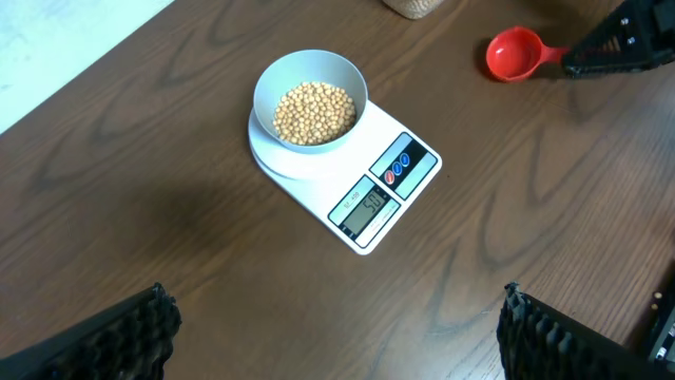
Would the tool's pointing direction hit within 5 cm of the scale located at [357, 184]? No.
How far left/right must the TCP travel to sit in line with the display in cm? right: 3.7
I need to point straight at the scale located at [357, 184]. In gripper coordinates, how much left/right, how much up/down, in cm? right: 2.0, down: 9.6
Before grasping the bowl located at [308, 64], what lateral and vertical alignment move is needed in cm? left: 3.6, up: 2.8
